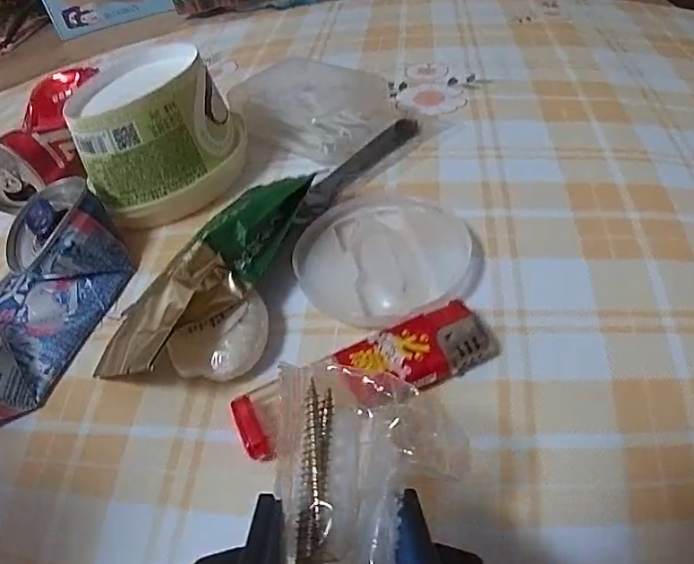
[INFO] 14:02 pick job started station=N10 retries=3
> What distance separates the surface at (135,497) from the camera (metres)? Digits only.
0.160
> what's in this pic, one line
A gripper with a clear bag of screws over a table littered with cans, wrappers, plastic pieces, a tub and a lighter.
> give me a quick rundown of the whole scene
A cloth-covered table has crushed drink cans, a green tub, a green and gold wrapper and some clear plastic items on its left and middle. A red lighter lies near the front, and the gripper is at the bottom edge with a clear bag of screws between its jaws. The right side of the table is mostly empty.
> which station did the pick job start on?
N10
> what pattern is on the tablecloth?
orange and white plaid with some flowers
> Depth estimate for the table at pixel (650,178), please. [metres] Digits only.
0.229
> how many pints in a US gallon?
8 pints
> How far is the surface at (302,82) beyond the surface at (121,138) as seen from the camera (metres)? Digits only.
0.065
